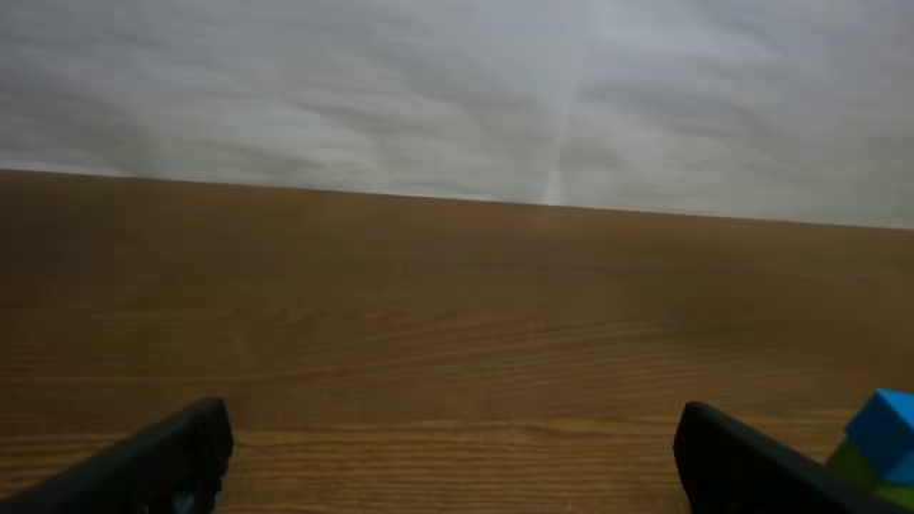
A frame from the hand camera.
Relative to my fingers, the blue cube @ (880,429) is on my right.
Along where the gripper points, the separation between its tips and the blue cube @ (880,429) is 8.5 centimetres.
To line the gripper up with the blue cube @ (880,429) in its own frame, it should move 19.1 centimetres to the right and 8.5 centimetres down.
